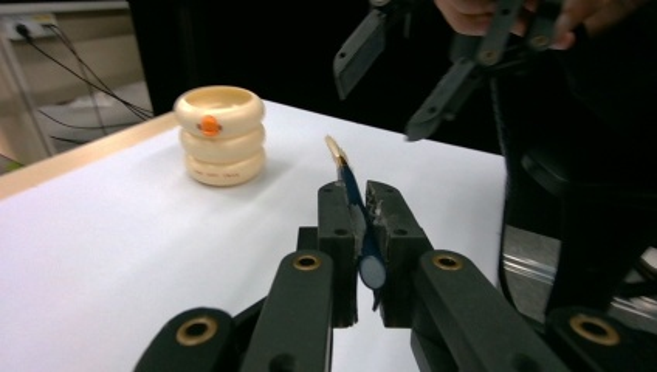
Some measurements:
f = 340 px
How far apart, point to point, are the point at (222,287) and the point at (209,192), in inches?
Around 5.8 in.
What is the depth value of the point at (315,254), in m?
Around 0.074 m.
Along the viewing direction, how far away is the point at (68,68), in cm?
Around 144.6 cm.
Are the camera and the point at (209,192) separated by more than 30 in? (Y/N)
N.
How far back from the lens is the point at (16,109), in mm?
Around 1381 mm.
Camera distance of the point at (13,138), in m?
Around 1.574 m.
